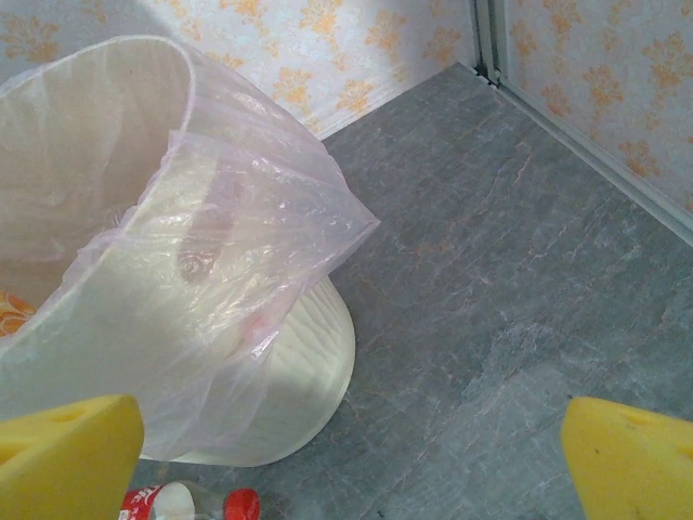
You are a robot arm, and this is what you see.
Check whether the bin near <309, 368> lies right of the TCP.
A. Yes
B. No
B
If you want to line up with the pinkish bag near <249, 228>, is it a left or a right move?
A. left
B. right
A
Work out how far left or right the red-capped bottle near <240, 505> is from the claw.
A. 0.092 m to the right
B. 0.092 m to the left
B
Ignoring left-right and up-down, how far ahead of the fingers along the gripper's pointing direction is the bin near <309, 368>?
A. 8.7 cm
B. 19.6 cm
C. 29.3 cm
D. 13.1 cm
B
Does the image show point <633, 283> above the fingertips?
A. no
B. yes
B
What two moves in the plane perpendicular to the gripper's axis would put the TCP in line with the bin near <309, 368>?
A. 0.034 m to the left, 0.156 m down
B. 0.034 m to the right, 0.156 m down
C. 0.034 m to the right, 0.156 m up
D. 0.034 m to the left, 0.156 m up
A
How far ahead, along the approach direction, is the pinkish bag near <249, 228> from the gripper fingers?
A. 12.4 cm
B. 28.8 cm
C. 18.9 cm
A
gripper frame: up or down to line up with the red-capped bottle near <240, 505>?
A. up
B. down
B
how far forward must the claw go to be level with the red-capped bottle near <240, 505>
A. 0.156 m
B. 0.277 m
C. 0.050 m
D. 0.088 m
A
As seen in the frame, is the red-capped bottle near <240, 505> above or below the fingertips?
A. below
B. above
A
